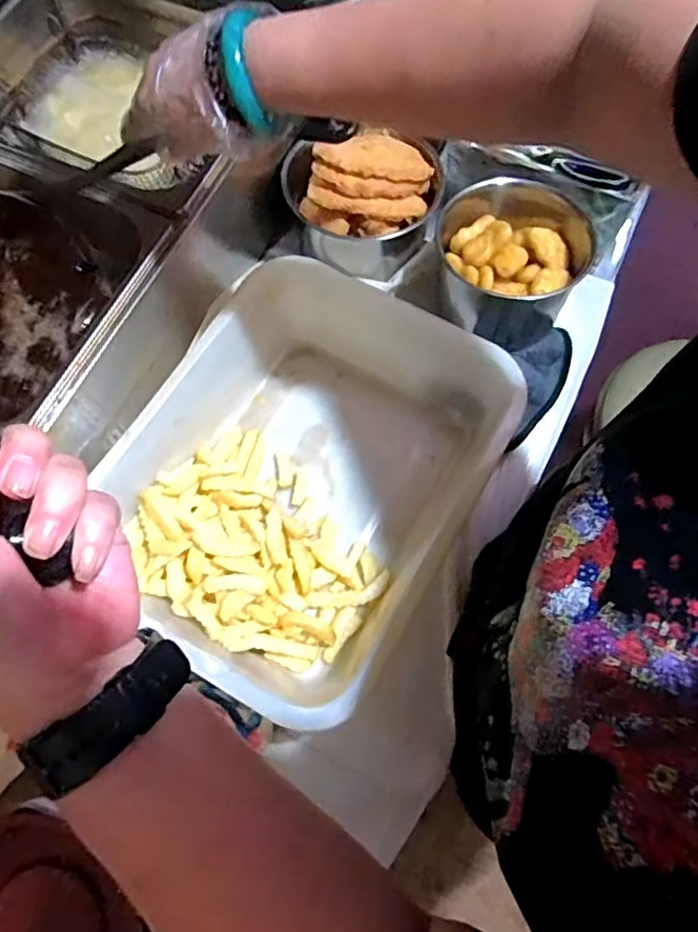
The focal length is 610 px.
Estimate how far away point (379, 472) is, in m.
0.523
